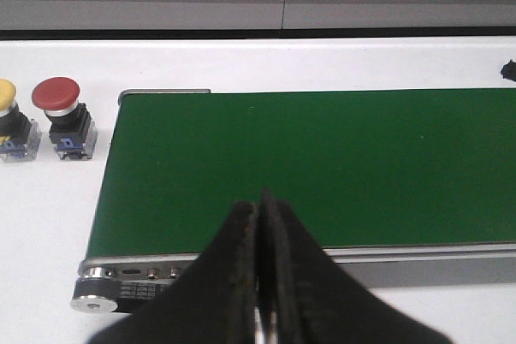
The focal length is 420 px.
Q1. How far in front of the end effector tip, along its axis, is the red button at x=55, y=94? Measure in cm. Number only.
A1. 24.7

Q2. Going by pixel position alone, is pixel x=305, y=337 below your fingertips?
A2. yes

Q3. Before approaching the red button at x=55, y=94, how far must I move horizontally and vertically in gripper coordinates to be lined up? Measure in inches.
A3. left 6.5 / down 0.9

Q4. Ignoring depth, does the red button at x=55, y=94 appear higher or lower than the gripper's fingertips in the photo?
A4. higher

